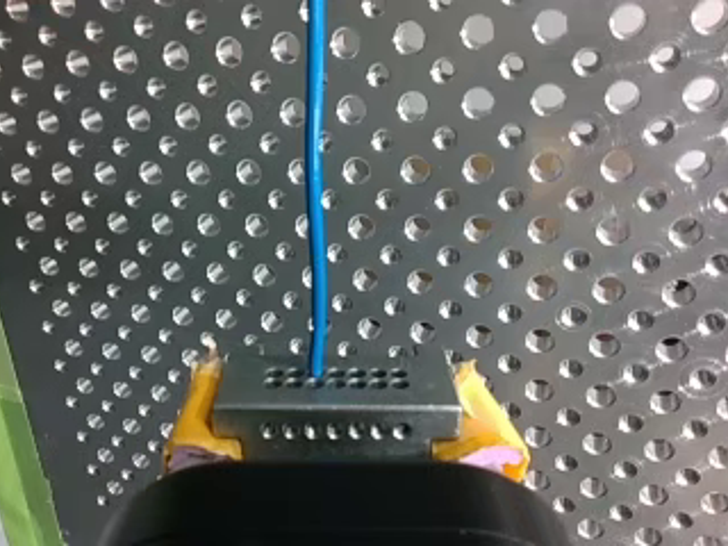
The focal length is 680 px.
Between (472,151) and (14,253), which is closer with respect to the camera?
(472,151)

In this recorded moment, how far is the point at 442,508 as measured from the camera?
0.084 m

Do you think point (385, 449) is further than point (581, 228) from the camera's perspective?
No

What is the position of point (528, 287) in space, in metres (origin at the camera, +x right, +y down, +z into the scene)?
(0.055, 0.005, 0.231)

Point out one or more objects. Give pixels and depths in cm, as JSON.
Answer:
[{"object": "table", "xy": [578, 228], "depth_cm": 21.8}]

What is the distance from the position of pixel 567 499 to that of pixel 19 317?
24.6 cm

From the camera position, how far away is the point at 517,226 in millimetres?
223

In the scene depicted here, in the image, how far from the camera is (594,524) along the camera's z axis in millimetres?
264

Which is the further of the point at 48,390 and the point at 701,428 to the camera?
the point at 48,390

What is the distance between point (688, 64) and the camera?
0.631 feet

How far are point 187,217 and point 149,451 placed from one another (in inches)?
4.96

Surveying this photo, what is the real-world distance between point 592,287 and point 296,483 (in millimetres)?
162

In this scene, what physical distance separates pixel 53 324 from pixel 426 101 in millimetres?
194

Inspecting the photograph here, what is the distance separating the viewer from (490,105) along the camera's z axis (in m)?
0.210

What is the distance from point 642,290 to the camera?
22.1 cm

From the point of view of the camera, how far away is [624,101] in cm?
20.0

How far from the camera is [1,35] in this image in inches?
9.70

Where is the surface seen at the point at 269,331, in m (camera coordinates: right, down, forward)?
(-0.037, 0.023, 0.267)
